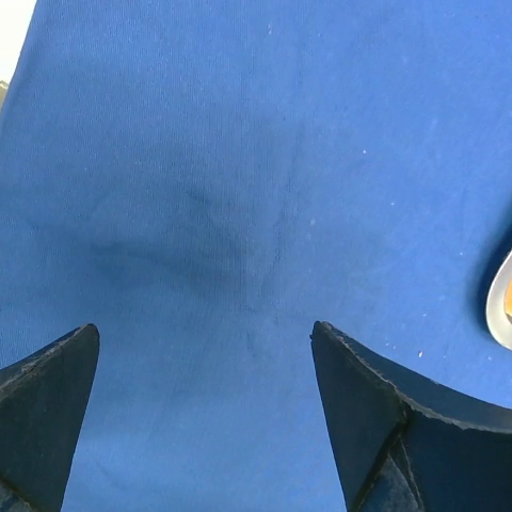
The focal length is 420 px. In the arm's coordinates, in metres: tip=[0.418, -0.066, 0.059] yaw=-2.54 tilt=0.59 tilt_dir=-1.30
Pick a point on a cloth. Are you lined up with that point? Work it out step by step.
Cloth: pixel (216, 176)
Going straight down, the gripper lands at: (189, 287)
Gap right in the image ~ 0.012 m
Gap up in the image ~ 0.049 m
Image right, in the arm's axes = (cos(yaw), sin(yaw)) = (cos(-2.54), sin(-2.54)) = (-0.824, -0.566)
Image up, in the arm's axes = (-sin(yaw), cos(yaw)) = (0.566, -0.824)
Move = gap right * image right + gap up * image up = 0.012 * (-0.824, -0.566) + 0.049 * (0.566, -0.824) = (0.018, -0.047) m
New position = tip + move = (0.418, -0.066) + (0.018, -0.047) = (0.436, -0.113) m
Length of the move = sqrt(0.018**2 + (-0.047)**2) = 0.050 m
Lined up (within 0.02 m)? 0.050 >= 0.02, so no
